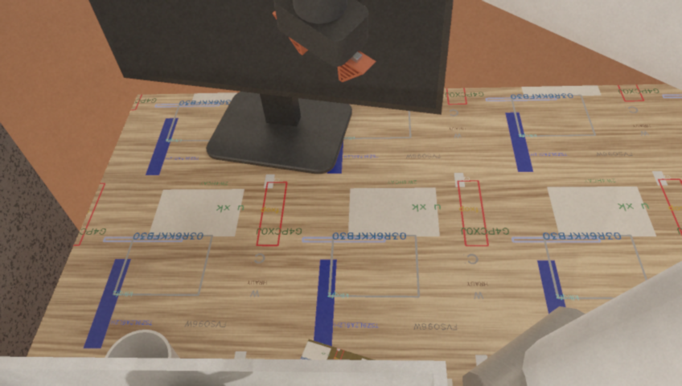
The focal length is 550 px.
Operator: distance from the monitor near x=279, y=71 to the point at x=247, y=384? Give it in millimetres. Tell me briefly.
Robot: Close to 503 millimeters.
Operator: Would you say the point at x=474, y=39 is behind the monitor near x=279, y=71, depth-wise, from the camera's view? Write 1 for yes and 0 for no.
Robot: 1
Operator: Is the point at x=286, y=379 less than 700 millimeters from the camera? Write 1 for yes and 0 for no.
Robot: 1
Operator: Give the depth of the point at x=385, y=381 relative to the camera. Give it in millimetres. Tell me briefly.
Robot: 451 millimeters.
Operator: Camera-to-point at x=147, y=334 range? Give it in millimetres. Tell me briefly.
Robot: Roughly 616 millimeters from the viewpoint.
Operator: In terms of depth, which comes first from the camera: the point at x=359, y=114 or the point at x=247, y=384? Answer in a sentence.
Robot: That's the point at x=247, y=384.
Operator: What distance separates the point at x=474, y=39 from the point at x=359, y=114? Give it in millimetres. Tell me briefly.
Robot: 1574 millimeters
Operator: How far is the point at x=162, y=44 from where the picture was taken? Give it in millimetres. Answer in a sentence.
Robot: The camera is 848 millimeters from the point at x=162, y=44.
